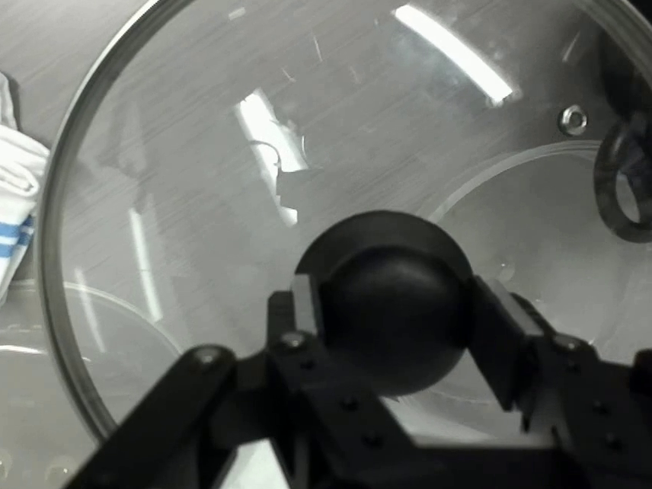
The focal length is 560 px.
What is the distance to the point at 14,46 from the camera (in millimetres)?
351

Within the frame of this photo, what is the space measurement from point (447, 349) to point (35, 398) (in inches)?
13.90

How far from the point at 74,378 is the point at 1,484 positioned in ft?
0.967

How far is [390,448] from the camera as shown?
3.49 inches

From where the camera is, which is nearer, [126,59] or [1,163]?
[126,59]

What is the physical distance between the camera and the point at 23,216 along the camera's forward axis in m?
0.371

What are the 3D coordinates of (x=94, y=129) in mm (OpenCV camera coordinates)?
(-83, -41, 196)

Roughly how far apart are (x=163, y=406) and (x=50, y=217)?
12.7cm

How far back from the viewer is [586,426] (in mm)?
96

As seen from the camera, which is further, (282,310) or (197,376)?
(282,310)

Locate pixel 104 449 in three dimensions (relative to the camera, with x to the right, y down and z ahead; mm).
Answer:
(-37, 34, 91)

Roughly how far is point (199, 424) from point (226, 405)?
0.013m

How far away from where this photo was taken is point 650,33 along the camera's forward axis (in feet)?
0.637

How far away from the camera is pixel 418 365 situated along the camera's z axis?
0.155 m

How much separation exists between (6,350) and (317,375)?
0.349 metres

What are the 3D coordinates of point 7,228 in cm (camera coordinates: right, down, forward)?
(-21.8, -1.1, 36.9)

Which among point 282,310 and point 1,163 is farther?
point 1,163

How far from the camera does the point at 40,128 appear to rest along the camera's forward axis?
1.220 feet

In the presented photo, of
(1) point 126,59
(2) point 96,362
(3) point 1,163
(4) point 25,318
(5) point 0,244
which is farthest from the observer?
(4) point 25,318

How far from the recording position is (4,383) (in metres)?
0.385

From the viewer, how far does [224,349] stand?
120mm

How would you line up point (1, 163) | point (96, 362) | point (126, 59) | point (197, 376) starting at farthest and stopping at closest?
point (1, 163), point (96, 362), point (126, 59), point (197, 376)

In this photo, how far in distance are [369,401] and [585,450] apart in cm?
3.4
